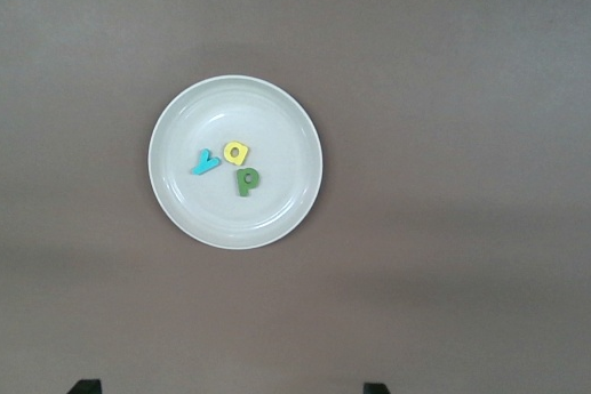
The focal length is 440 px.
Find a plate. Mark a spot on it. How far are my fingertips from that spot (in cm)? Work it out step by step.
Where the fingertips would meet: pixel (236, 392), depth ≈ 16.4 cm
Plate: pixel (238, 200), depth ≈ 53.3 cm
Ahead = object depth − fingertip depth = 53.3 − 16.4 = 36.9 cm
Right of the fingertips ≈ -2.2 cm
Down from the fingertips ≈ -9.7 cm
Total distance = √(ahead² + right² + down²) = √(36.9² + (-2.2)² + (-9.7)²) = 38.2 cm
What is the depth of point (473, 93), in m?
0.493
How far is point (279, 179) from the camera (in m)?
0.524
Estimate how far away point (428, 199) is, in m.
0.528
